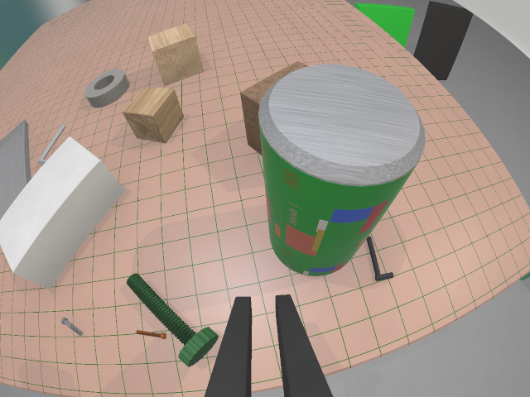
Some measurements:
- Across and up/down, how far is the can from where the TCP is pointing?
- Correction is 21 mm right and 63 mm up.
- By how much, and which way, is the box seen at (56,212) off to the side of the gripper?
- 158 mm left to line up with the box seen at (56,212).
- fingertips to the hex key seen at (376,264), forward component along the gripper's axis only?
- 64 mm or so.
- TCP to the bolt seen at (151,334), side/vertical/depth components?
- Estimate: 77 mm left, 57 mm down and 41 mm forward.
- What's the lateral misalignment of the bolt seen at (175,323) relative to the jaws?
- Roughly 55 mm left for the bolt seen at (175,323).
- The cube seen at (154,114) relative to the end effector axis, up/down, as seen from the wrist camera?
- It's 99 mm up.
